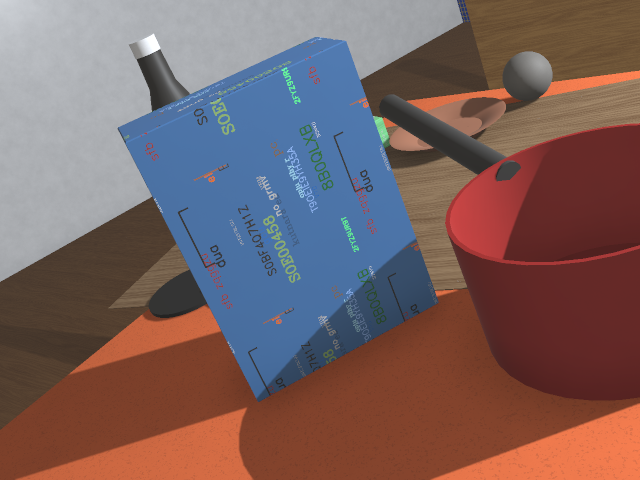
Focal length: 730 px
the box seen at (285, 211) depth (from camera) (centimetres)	50
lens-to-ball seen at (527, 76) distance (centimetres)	84
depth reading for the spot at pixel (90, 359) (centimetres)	70
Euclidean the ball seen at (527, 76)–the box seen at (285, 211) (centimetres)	46
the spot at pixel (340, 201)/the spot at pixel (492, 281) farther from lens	spot at pixel (340, 201)
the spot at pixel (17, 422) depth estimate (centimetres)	64
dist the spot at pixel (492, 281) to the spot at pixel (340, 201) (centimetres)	14
